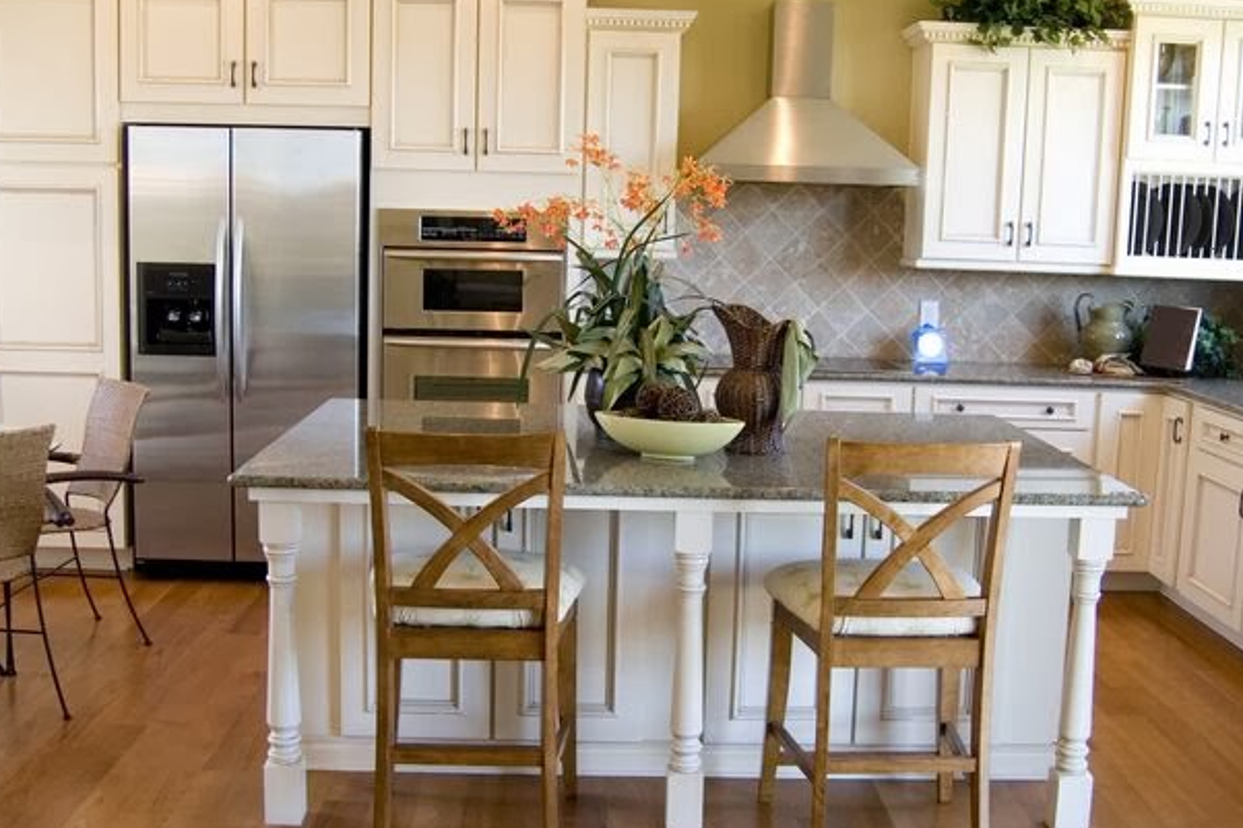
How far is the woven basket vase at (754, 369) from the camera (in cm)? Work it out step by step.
Opposite edges: (748, 306), (748, 455)
True span ≈ 36.9 cm
Apparent span = 455 − 306 = 149 px
Focal length ≈ 1400 px
Distance = focal length × true span / apparent span = 1400 × 36.9 / 149 = 346.7 cm
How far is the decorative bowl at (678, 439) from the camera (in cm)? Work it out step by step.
Opposite edges: (595, 418), (743, 428)
True span ≈ 35.5 cm
Apparent span = √((743 − 595)² + (428 − 418)²) = 148 px
Distance = focal length × true span / apparent span = 1400 × 35.5 / 148 = 335.8 cm
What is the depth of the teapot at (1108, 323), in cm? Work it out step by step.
Opposite edges: (1093, 294), (1093, 362)
True span ≈ 28.8 cm
Apparent span = 362 − 294 = 68 px
Distance = focal length × true span / apparent span = 1400 × 28.8 / 68 = 592.9 cm
